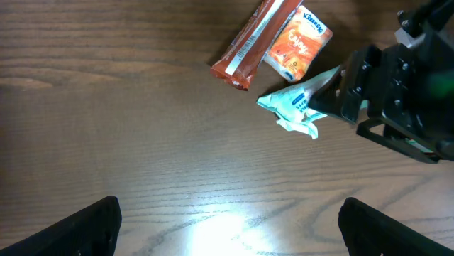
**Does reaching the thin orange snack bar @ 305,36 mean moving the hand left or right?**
Right

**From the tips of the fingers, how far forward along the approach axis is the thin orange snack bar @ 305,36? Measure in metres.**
Approximately 0.212 m

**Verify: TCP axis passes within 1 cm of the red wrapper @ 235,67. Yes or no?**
No

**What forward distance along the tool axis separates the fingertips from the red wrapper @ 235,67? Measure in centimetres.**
Approximately 19.3 cm

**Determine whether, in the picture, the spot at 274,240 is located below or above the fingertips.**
Below

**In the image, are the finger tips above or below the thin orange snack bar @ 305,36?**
Below

